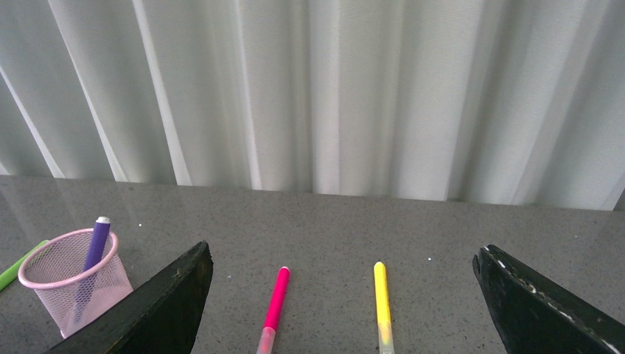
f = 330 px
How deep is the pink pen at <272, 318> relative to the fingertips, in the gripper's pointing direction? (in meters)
0.197
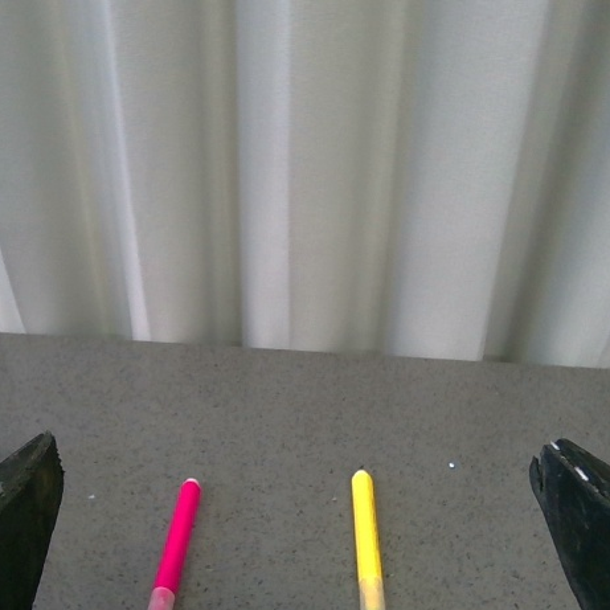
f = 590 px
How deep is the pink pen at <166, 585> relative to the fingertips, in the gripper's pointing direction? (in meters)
0.186
